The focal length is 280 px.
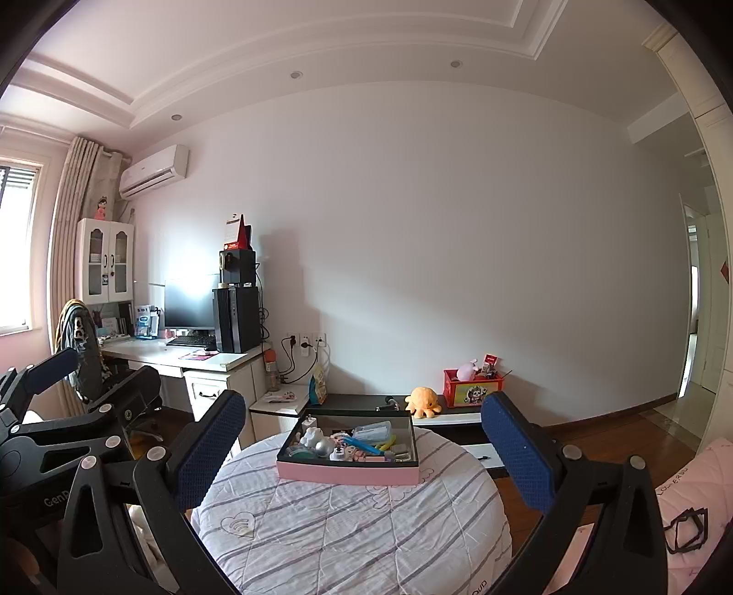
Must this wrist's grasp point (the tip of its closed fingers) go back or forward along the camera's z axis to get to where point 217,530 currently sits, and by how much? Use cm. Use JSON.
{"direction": "forward", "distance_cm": 18.1}

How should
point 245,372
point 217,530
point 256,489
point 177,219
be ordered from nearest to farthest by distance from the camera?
point 217,530 → point 256,489 → point 245,372 → point 177,219

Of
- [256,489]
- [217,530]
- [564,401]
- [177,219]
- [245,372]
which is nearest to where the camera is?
[217,530]

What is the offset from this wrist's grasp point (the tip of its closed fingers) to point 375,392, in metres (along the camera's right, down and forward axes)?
(0.089, 0.454, 1.581)

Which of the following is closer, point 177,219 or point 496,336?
point 496,336

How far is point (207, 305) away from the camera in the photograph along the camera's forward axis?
166.2 cm

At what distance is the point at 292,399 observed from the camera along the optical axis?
148.5 cm

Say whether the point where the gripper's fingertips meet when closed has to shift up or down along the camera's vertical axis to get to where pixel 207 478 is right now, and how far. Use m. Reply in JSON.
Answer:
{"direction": "down", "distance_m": 0.023}

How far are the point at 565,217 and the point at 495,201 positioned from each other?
547 mm

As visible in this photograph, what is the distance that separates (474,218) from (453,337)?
0.742 metres

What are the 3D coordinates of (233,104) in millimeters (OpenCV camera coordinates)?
(-997, -1632, 1588)

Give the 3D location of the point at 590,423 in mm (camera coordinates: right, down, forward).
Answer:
(1797, 863, 1538)

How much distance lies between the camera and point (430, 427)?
1306 mm

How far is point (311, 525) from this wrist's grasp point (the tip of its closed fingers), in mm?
394

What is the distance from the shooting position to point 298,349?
5.659 ft

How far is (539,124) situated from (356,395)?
2.353 metres

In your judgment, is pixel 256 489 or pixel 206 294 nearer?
pixel 256 489

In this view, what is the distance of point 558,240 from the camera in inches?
58.97

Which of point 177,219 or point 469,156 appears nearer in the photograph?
point 469,156

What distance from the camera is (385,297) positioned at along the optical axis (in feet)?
5.451

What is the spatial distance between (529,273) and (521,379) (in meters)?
0.680

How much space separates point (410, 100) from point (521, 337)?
176.7 cm

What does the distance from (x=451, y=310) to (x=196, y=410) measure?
61.85 inches

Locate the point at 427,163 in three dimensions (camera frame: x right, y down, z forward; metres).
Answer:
(0.413, -0.942, 1.566)

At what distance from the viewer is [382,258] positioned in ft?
5.405

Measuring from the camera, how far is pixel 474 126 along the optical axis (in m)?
1.497

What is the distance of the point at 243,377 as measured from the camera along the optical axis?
138.8 centimetres
